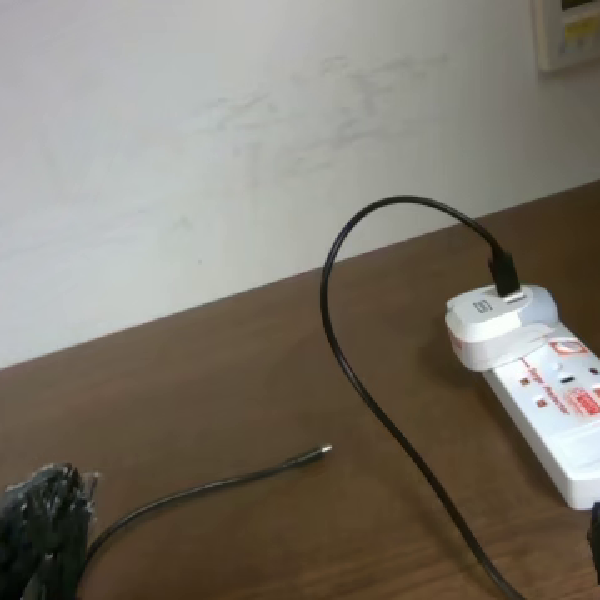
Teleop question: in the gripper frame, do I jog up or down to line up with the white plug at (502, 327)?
down

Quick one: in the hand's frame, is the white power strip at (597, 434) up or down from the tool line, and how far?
down by 4.5 inches

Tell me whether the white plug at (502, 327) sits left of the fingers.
no

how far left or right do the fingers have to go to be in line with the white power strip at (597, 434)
right by 5.2 inches

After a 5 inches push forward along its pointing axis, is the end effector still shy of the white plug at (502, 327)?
yes

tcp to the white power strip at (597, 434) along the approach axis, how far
6.3 inches

